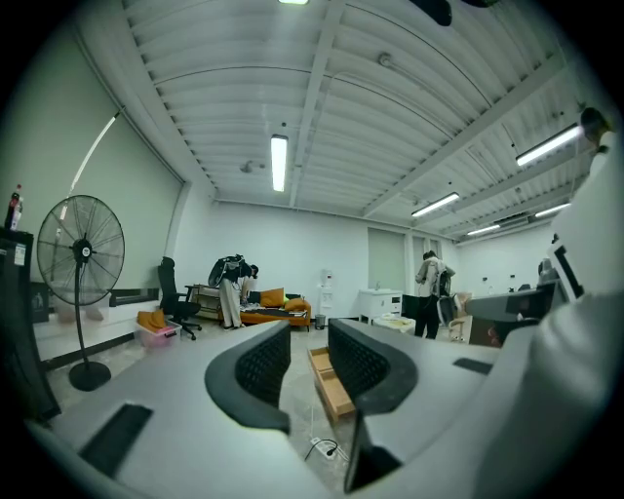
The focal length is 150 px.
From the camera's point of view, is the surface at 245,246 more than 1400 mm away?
yes

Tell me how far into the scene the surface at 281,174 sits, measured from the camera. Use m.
2.035

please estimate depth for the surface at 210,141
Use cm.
169.8

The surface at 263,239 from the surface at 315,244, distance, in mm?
1236

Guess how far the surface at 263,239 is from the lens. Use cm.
334.1

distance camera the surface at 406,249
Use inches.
171.7

